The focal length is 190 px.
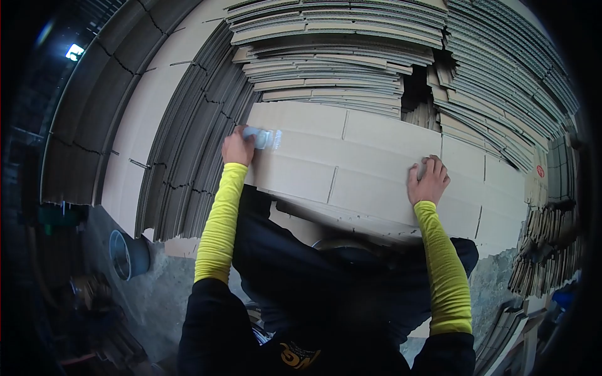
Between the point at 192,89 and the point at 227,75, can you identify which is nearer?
the point at 192,89

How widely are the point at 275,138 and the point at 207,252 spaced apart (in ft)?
1.157

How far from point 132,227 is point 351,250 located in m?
0.611

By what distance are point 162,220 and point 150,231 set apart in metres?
0.056

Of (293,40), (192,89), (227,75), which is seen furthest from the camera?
(227,75)

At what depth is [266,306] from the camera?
0.452 metres

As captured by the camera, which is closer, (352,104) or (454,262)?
(454,262)

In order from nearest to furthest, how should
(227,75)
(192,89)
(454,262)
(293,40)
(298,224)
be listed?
(454,262), (293,40), (192,89), (227,75), (298,224)

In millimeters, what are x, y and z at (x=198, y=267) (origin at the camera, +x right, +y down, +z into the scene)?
(-208, 160, 346)

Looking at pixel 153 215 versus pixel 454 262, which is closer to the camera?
pixel 454 262

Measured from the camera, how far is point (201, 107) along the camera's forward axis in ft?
1.649

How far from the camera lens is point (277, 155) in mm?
531

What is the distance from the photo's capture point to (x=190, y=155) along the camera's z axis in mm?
534

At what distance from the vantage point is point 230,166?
1.438 ft

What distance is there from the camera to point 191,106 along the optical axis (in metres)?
0.451

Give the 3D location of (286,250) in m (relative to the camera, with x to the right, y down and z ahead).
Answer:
(-0.026, 0.143, 0.454)

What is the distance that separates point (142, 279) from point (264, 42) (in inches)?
81.73

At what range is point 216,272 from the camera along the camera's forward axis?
344mm

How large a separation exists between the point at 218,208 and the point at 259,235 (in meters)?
0.120

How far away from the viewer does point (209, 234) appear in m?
0.379

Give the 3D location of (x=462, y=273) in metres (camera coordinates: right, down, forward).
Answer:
(0.285, 0.142, 0.216)

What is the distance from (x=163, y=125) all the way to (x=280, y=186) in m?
0.355

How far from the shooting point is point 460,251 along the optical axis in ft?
1.313
